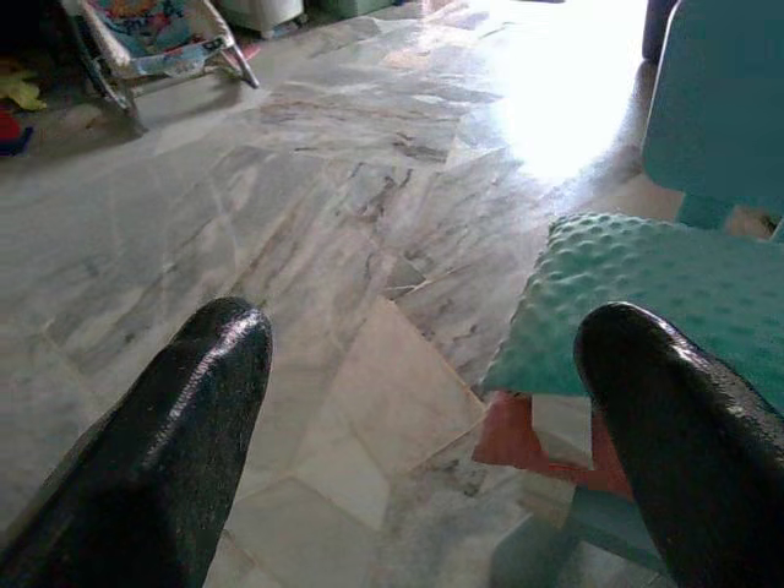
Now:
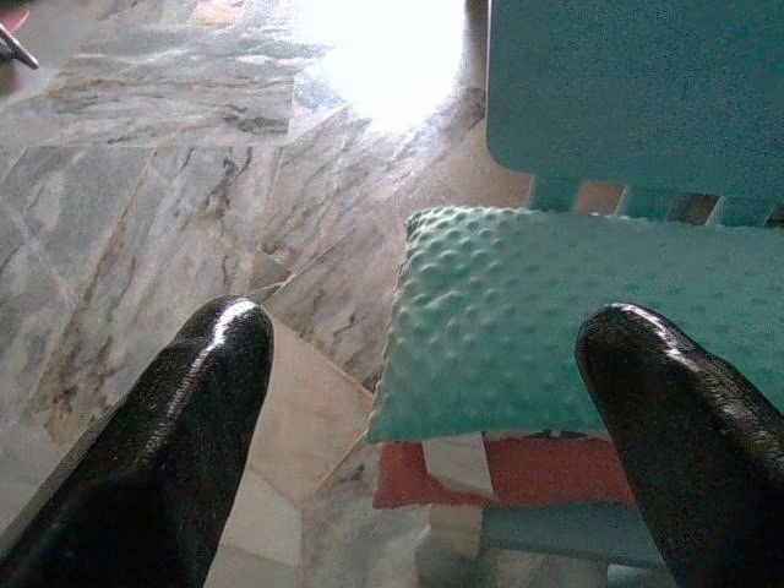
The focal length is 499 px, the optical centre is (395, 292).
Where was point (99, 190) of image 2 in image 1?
[281, 185]
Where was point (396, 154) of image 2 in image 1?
[543, 195]
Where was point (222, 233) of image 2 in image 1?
[372, 235]
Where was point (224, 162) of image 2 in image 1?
[386, 178]
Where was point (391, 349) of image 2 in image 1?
[519, 313]
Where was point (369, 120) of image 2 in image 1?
[522, 162]
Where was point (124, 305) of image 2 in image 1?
[280, 277]
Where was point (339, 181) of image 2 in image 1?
[485, 210]
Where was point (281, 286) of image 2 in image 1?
[414, 288]
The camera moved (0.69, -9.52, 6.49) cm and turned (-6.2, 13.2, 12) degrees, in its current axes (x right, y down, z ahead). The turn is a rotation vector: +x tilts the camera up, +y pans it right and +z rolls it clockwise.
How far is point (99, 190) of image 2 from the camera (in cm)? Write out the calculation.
Match in image 1: (281, 185)
Lens distortion: small
Without the rotation = (281, 185) rotated by (6.2, -13.2, -12) degrees = (117, 157)
Disparity in y = 157 - 190 = -33 px
Pixels from centre = 157 - 292 = -135 px
Depth = (focal length * move down - pixels from centre * move ahead) / disparity = (499 * (-9.52) - (-135) * 6.49) / (-33) = (-4750.48 - (-876.15)) / (-33) = -3874.33 / (-33) = 117.4 cm
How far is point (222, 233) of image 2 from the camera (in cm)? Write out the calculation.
Match in image 1: (372, 235)
Lens distortion: small
Without the rotation = (372, 235) rotated by (6.2, -13.2, -12) degrees = (234, 195)
Disparity in y = 195 - 233 = -38 px
Pixels from centre = 195 - 292 = -97 px
Depth = (focal length * move down - pixels from centre * move ahead) / disparity = (499 * (-9.52) - (-97) * 6.49) / (-38) = (-4750.48 - (-629.53)) / (-38) = -4120.95 / (-38) = 108.4 cm
